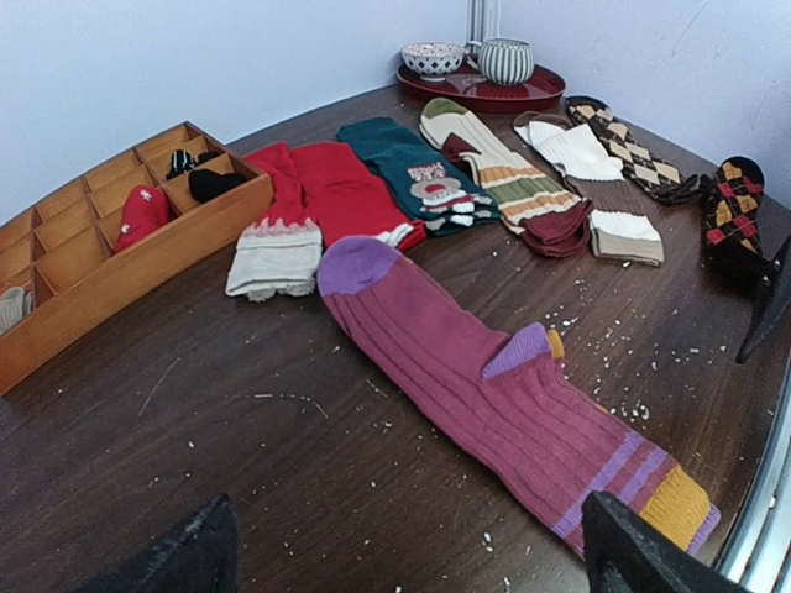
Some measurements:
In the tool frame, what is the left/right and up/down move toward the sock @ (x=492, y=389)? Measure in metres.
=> right 0.049 metres, down 0.061 metres
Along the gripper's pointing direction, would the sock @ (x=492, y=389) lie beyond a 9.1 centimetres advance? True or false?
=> true
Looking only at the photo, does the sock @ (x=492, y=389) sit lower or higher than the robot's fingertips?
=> higher
